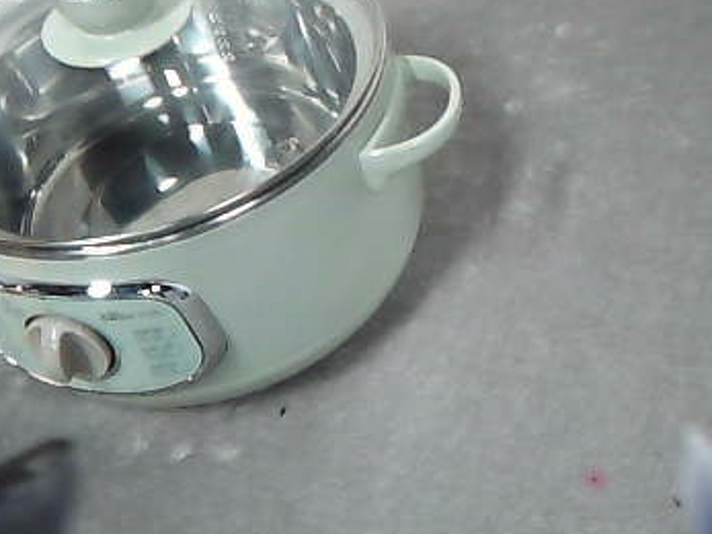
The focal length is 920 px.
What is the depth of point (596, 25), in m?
0.634
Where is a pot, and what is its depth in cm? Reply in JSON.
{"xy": [163, 146], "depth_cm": 55.9}
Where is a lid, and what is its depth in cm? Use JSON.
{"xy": [163, 74], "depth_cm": 53.0}
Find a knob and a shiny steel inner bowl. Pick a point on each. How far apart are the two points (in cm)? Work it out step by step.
Knob: pixel (70, 352), depth ≈ 40.3 cm
Shiny steel inner bowl: pixel (62, 153), depth ≈ 53.1 cm
Gap in the image plane ≈ 11.6 cm
Depth gap = 53.1 − 40.3 = 12.8 cm
Straight-line distance = √(gap in the image plane² + depth gap²) = √(11.6² + 12.8²) = 17.3 cm
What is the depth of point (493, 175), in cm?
55.7
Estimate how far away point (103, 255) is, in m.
0.375
